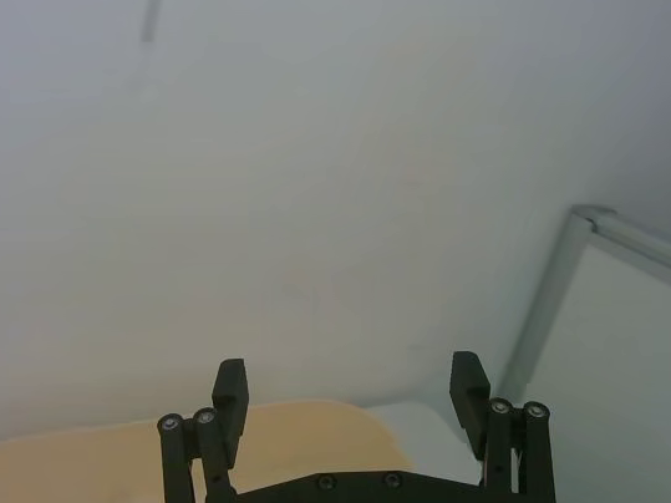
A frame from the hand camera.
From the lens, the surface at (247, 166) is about 13.9 inches away.
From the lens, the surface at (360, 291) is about 17.4 inches away.
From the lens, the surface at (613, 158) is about 19.6 inches away.
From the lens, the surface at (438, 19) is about 14.0 inches away.
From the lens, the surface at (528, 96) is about 16.5 inches away.
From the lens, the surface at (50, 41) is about 10.9 inches away.
